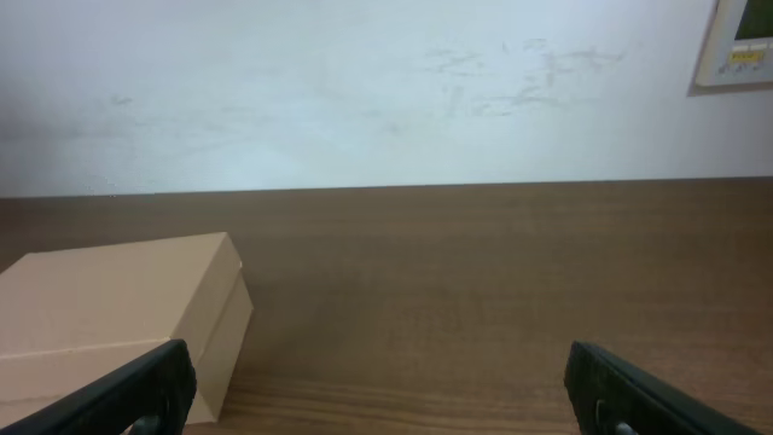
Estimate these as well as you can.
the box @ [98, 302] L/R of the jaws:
left
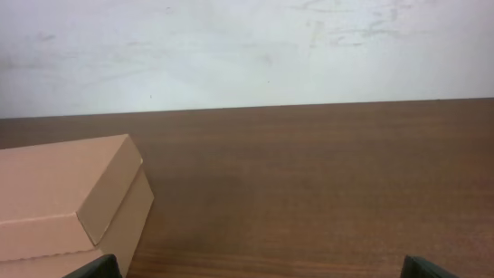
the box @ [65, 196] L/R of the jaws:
left
